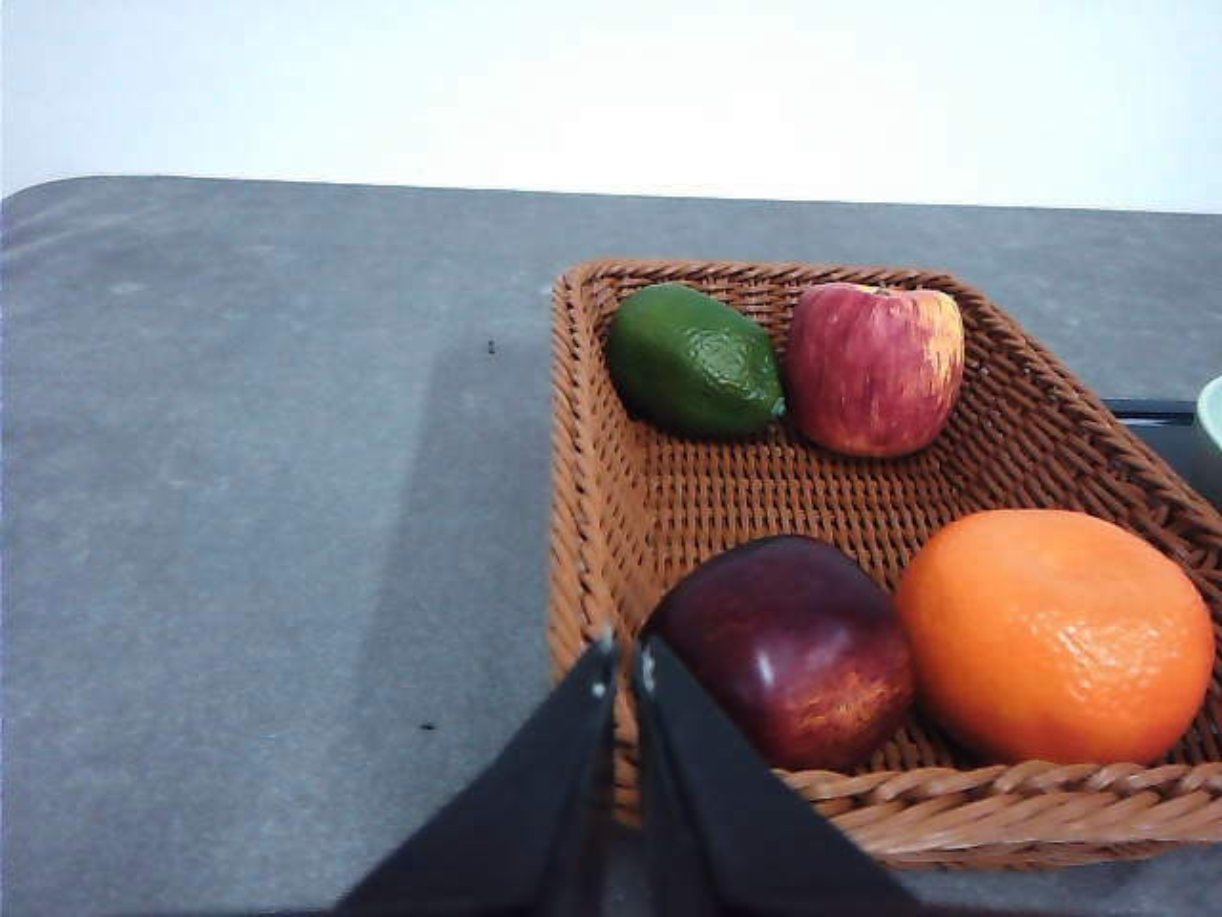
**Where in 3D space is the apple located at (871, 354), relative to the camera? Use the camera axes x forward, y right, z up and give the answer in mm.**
(330, 90, 39)

